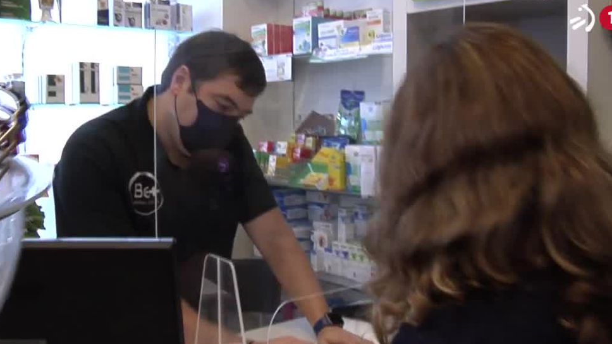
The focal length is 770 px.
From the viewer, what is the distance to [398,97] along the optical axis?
3.09 feet

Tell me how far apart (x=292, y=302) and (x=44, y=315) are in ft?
2.98

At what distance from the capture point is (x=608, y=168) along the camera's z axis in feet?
3.02

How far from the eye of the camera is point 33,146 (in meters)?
1.11

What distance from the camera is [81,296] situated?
929 mm

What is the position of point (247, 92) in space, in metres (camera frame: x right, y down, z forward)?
(-0.14, -0.19, 1.85)

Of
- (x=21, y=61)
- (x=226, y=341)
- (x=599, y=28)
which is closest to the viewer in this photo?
(x=226, y=341)

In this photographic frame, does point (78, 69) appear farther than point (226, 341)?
Yes

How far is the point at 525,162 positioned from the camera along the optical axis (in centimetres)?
86

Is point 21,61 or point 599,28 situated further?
point 599,28

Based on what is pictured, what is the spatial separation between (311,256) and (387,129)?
114cm

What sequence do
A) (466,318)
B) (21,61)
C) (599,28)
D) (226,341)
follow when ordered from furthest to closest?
1. (599,28)
2. (21,61)
3. (226,341)
4. (466,318)

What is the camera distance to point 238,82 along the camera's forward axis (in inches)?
71.8

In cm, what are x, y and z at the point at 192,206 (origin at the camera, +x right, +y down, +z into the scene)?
(-28, 8, 186)

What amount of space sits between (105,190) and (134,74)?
1.16ft

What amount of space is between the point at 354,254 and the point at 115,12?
88 cm

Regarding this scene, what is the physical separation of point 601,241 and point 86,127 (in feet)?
4.19

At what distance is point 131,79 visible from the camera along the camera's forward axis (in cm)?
193

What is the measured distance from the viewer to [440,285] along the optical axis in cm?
85

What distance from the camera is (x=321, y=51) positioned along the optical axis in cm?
228

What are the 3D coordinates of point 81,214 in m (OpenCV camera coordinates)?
(-0.49, 0.09, 1.68)

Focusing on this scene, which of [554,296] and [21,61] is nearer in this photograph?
[554,296]

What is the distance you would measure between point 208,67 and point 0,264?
120 centimetres
